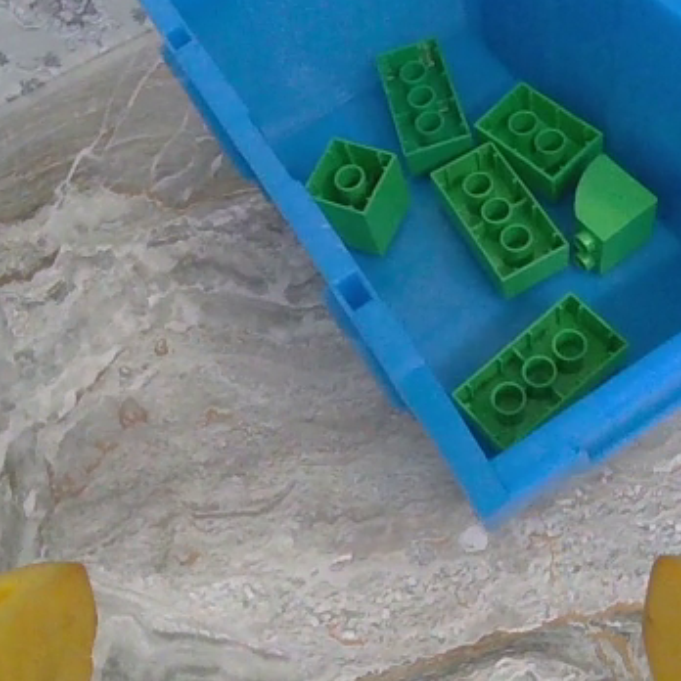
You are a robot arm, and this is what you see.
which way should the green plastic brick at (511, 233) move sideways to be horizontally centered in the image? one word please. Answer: Left.
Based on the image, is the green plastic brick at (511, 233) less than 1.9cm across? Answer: No.
